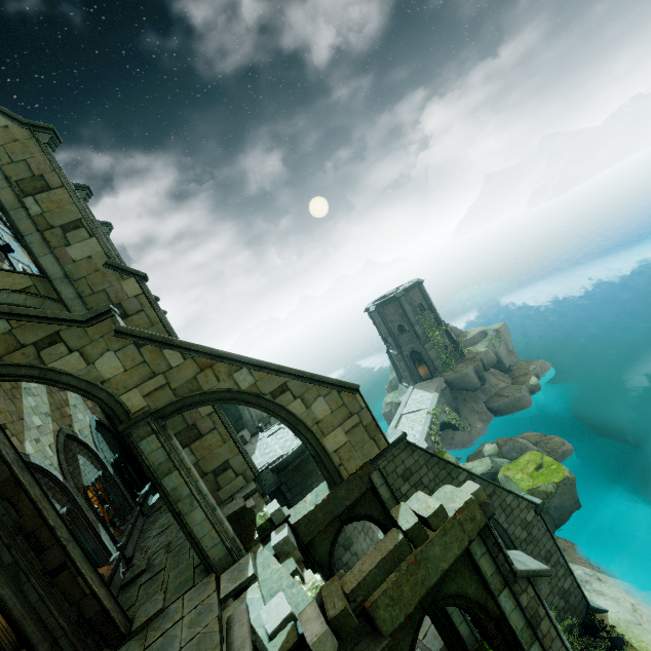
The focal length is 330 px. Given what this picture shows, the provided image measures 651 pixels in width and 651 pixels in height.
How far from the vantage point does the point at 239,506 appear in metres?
11.7

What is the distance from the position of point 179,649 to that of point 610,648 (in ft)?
50.4

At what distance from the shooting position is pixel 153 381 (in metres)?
8.79

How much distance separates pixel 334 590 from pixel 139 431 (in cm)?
591

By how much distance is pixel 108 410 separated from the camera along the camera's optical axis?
8.39 m

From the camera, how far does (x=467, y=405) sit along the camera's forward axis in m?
32.5

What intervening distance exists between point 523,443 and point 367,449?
62.9ft

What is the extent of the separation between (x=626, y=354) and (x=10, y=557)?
53979 mm

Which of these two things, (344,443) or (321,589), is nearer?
(321,589)

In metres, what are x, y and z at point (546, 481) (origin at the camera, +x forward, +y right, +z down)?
(18.56, 12.55, 8.85)

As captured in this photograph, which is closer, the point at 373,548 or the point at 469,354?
the point at 373,548

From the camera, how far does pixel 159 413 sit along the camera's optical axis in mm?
8786

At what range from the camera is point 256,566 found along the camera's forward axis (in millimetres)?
8589

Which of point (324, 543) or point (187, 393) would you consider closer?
point (187, 393)

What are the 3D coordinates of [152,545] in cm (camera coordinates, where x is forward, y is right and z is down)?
(1245, -654, 836)

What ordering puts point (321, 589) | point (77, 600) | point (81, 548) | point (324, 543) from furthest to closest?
point (324, 543) > point (81, 548) > point (77, 600) > point (321, 589)

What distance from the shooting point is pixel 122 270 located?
12572 mm

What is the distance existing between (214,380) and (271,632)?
5.67 metres

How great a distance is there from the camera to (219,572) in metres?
8.69

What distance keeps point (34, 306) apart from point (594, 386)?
47.2 metres

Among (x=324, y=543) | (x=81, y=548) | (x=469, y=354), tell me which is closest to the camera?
(x=81, y=548)

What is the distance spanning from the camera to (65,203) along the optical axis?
1222cm

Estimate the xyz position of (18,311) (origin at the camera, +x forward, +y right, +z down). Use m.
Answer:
(7.82, -7.26, -0.31)
